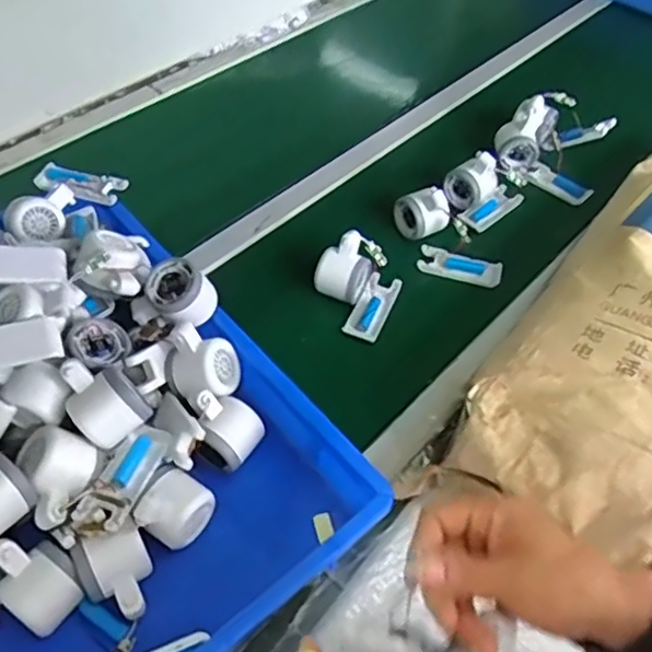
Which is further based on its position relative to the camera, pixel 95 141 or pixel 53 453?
pixel 95 141

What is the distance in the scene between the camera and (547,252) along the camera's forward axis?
88.9 centimetres

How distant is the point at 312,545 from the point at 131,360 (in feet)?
0.79

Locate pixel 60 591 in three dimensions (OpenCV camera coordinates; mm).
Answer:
(-211, 211, 515)

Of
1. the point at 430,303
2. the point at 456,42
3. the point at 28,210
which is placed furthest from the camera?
the point at 456,42

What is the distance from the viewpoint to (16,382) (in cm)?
56.3

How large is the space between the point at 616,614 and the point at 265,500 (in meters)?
0.33

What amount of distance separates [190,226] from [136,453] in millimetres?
740

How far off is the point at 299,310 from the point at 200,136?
57.6cm

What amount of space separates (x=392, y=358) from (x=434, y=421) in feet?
0.31

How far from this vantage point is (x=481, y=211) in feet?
2.93

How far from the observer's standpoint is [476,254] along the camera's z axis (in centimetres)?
84.6

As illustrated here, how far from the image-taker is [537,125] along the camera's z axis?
0.93 meters

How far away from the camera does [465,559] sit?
1.190ft

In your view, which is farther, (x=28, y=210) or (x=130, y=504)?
(x=28, y=210)

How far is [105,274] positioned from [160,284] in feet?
0.17

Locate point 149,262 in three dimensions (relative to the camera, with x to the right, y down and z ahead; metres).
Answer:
(-0.195, -0.071, 0.715)

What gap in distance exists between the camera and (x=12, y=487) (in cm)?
51.8

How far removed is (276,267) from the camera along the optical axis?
2.478 ft

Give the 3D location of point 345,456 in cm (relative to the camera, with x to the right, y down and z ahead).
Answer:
(1.7, 11.8, 58.2)

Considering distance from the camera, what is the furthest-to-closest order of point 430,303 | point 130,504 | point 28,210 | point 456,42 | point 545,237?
point 456,42, point 545,237, point 430,303, point 28,210, point 130,504

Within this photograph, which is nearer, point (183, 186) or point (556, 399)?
point (556, 399)

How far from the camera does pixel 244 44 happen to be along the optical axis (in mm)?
1127
